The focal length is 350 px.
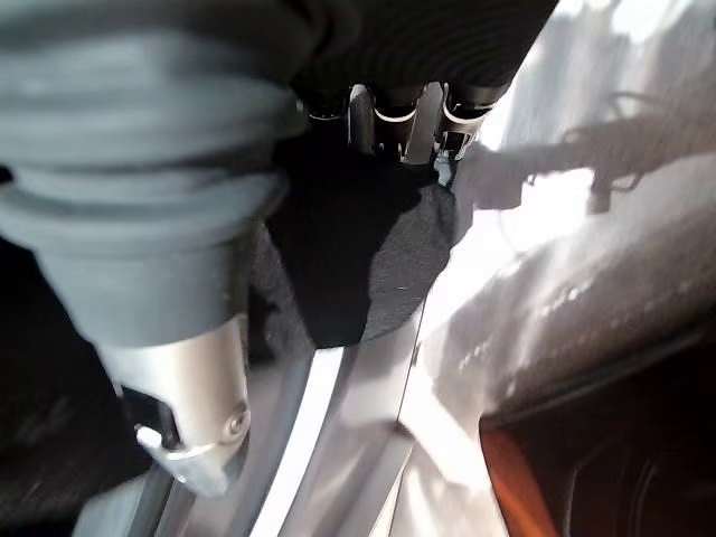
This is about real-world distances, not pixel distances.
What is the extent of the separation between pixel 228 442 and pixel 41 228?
0.054m

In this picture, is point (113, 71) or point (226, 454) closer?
point (113, 71)

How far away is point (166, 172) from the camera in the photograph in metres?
0.048

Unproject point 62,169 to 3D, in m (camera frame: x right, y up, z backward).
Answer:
(-0.036, 0.015, -0.046)

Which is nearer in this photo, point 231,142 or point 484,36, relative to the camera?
point 231,142

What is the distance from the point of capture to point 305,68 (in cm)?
6.8

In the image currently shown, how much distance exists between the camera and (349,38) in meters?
0.061

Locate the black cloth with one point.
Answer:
(358,245)

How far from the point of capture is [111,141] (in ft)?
0.143

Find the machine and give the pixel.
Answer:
(336,403)

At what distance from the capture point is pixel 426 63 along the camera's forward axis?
7.5 centimetres

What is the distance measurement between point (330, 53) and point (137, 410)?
7.7 cm

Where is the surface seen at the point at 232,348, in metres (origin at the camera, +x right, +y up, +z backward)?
(-0.021, -0.012, -0.070)

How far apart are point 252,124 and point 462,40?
4.8cm

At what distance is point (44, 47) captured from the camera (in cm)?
3.8

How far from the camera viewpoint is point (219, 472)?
80 mm

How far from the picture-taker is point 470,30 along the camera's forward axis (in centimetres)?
6.7
